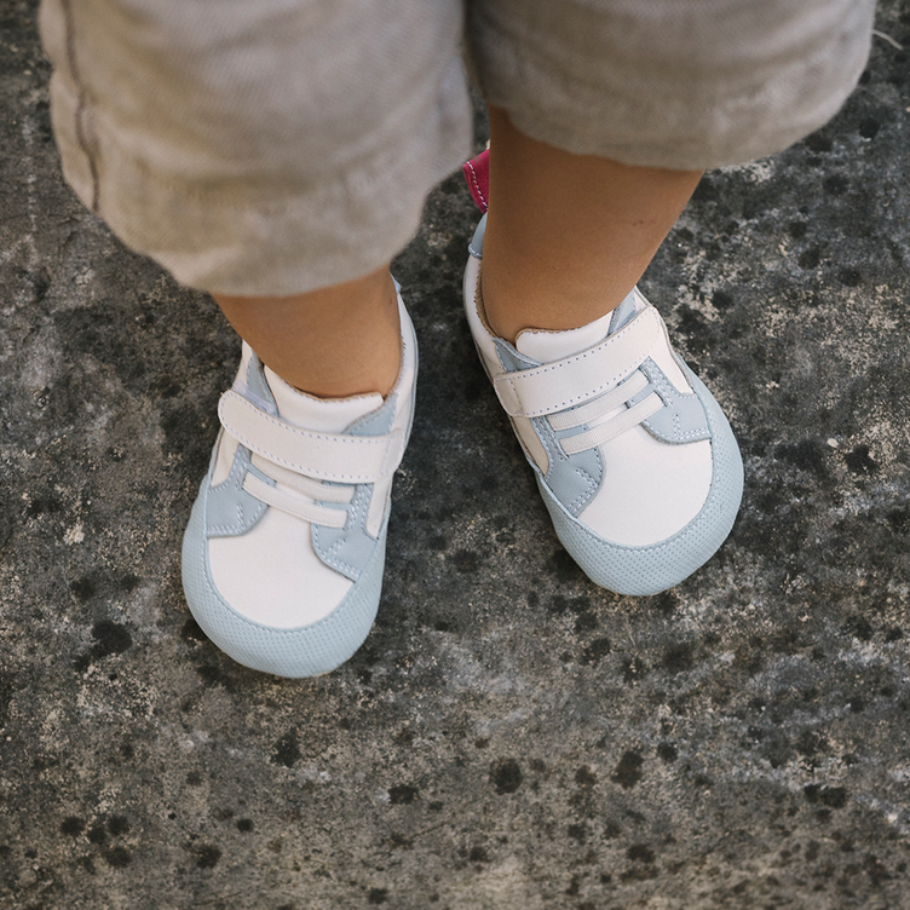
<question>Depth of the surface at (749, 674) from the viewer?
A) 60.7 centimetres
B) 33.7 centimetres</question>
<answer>B)</answer>
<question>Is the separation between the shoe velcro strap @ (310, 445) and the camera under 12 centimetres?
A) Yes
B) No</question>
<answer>B)</answer>
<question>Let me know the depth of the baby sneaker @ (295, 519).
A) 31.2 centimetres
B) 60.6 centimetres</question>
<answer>A)</answer>
